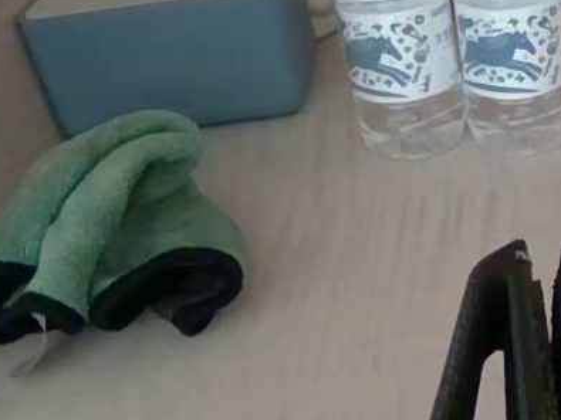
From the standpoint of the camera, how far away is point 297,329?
43.9cm

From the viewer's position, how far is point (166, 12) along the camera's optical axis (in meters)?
0.593

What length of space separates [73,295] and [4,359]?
2.69 inches

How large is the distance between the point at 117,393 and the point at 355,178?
0.190 meters

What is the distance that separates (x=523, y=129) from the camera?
0.518 m

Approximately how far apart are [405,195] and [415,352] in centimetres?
13.4

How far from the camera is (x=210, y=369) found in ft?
1.412

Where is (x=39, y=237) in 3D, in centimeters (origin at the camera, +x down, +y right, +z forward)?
(1.4, -10.9, 45.7)

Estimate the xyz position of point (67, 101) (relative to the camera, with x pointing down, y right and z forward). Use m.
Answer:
(-0.067, -0.130, 0.630)

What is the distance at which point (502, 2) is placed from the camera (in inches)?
18.83

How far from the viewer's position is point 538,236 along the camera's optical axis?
0.456m

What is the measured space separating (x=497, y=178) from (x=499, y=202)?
2.5cm

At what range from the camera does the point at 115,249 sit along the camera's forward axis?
0.457 m

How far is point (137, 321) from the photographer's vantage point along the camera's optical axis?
477 mm

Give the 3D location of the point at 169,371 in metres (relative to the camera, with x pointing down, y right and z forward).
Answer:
(0.075, -0.049, 0.438)

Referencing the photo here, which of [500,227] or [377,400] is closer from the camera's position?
[377,400]

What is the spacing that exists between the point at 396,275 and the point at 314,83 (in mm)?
235

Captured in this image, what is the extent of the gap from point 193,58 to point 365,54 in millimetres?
133

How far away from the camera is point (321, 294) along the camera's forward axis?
45.8 cm

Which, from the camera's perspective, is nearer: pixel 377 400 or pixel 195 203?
pixel 377 400
